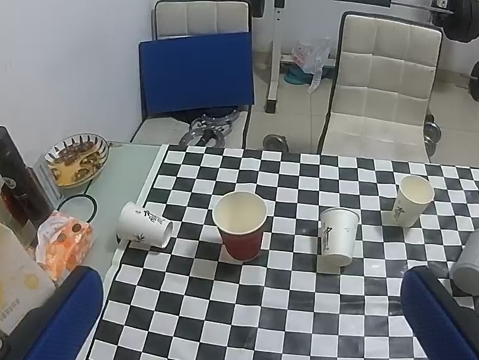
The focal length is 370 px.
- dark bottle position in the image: (x=14, y=175)
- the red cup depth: 59.7 cm
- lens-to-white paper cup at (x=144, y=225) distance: 63.4 cm
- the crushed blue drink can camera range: not in this picture
